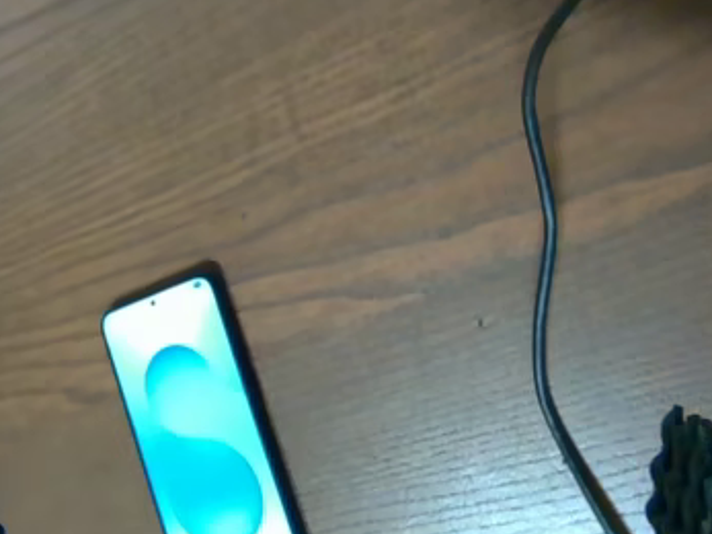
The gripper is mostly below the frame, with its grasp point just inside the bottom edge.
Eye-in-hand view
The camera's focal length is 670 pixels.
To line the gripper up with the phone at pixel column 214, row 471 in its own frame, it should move 0.043 metres to the left and 0.151 metres down.
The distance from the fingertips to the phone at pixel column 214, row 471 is 0.237 metres.
